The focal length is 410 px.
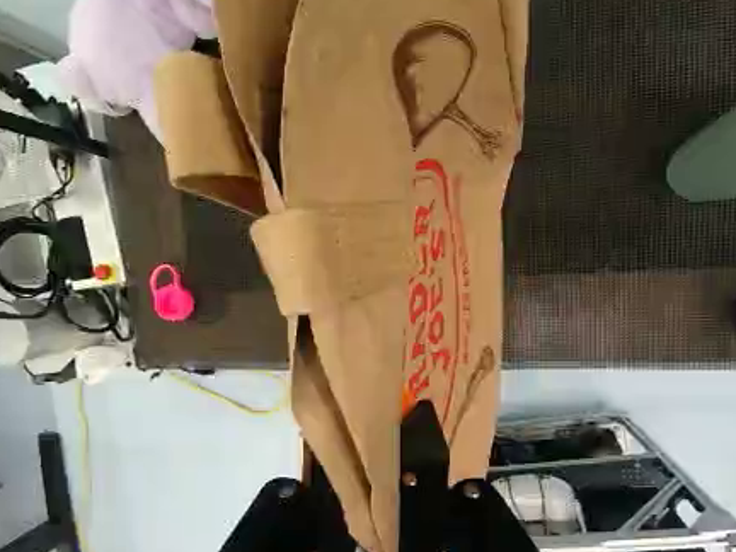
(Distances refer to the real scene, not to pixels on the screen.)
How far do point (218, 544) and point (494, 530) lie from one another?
1.735 meters

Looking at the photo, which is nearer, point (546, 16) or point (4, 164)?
point (546, 16)

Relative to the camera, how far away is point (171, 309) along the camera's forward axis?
0.614 meters

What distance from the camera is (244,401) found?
54.82 inches

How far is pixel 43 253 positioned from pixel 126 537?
126.7 cm

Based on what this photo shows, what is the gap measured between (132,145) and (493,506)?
72.4 cm

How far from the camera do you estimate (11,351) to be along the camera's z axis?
0.748m

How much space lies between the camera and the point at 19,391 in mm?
1644

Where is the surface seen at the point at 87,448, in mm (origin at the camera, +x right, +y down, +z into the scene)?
(-1115, 692, 1566)

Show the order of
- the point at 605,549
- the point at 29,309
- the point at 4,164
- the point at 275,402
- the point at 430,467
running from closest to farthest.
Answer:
the point at 430,467
the point at 605,549
the point at 4,164
the point at 29,309
the point at 275,402

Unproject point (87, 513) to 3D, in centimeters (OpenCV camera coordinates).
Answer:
(-114.6, 97.3, 157.3)

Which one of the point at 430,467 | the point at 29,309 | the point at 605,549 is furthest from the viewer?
the point at 29,309

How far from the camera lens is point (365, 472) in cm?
10.9

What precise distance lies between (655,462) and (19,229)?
1.403 m

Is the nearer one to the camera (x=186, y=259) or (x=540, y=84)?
(x=540, y=84)

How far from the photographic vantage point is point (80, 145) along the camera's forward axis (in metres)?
0.725

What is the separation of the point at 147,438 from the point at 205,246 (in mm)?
1242

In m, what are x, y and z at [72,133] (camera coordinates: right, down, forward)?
(-0.489, -0.232, 0.708)

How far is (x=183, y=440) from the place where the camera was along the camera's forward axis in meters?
1.461

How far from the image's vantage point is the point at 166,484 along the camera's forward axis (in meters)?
1.482

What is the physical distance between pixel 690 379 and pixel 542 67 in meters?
0.996

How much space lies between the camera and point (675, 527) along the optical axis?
0.619 metres

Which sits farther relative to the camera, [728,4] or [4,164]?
[4,164]
